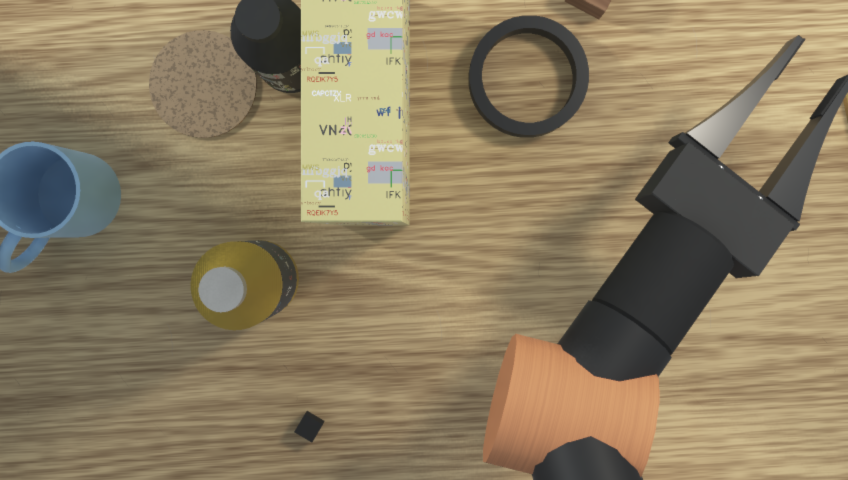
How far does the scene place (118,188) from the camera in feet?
2.866

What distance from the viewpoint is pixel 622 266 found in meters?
0.709

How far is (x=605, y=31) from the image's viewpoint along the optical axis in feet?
2.883

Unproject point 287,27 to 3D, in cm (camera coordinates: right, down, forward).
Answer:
(-9.4, -14.6, 73.1)

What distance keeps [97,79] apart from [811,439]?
2.166 feet

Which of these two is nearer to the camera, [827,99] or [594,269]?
[827,99]

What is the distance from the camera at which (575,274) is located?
88.0 centimetres

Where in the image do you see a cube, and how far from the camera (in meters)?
[309,426], 0.864 meters

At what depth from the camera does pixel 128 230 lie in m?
0.880

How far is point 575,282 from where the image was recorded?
880 mm

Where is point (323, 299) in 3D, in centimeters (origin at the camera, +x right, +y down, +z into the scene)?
(-8.3, 4.9, 88.0)

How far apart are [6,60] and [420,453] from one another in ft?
1.545

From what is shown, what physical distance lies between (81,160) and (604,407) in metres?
0.430

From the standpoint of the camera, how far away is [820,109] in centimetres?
74.2

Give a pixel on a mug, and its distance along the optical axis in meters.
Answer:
[51,197], 0.876 meters

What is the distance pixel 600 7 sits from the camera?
846 mm

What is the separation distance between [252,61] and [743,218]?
354 mm

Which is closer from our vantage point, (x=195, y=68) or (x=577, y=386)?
(x=577, y=386)

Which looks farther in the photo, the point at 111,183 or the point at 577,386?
the point at 111,183
